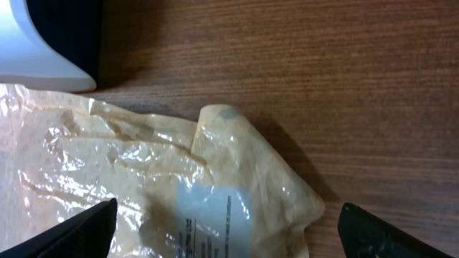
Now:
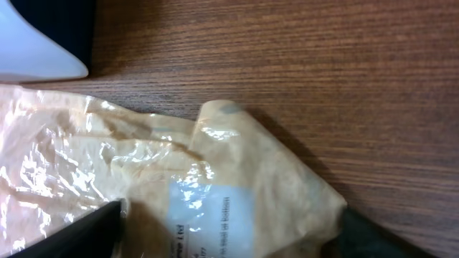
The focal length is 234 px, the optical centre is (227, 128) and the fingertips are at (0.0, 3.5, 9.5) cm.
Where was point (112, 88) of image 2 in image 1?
[116, 99]
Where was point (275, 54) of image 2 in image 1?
[256, 69]
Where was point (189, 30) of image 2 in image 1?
[184, 49]
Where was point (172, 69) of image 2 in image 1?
[170, 82]
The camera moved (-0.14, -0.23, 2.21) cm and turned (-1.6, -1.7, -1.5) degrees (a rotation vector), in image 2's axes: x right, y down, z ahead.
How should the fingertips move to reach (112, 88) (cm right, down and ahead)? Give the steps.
Same point in image 1: (116, 99)
Lens distortion: small
Corrected for the turn = (116, 99) rotated by (1.6, 1.7, 1.5) degrees = (125, 90)
Shift in x = 125 - 112 = 13 px
Pixels from centre = 125 - 227 = -102 px
Depth = (focal length * move right - pixels from centre * move ahead) / shift = (234 * (-0.14) - (-102) * 2.21) / 13 = (-32.76 - (-225.42)) / 13 = 192.66 / 13 = 14.8 cm
Right of the camera = (x - centre x) * depth / focal length = (112 - 227) * 14.8 / 234 = -7.3 cm
Down from the camera = (y - centre y) * depth / focal length = (88 - 128) * 14.8 / 234 = -2.5 cm
From the fingertips = (right, down, depth) - fingertips = (-7.3, -2.5, 14.8) - (0.0, 3.5, 9.5) = (-7.3, -6.0, 5.3) cm
Between the fingers? no
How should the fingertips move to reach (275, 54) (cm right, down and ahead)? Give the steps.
Same point in image 1: (256, 69)
Lens distortion: small
Corrected for the turn = (256, 69) rotated by (1.6, 1.7, 1.5) degrees = (265, 63)
Shift in x = 265 - 275 = -10 px
Pixels from centre = 265 - 227 = 38 px
Depth = (focal length * move right - pixels from centre * move ahead) / shift = (234 * (-0.14) - 38 * 2.21) / (-10) = (-32.76 - 83.98) / (-10) = -116.74 / (-10) = 11.7 cm
Right of the camera = (x - centre x) * depth / focal length = (275 - 227) * 11.7 / 234 = 2.4 cm
Down from the camera = (y - centre y) * depth / focal length = (54 - 128) * 11.7 / 234 = -3.7 cm
From the fingertips = (right, down, depth) - fingertips = (2.4, -3.7, 11.7) - (0.0, 3.5, 9.5) = (2.4, -7.2, 2.2) cm
Between the fingers? no
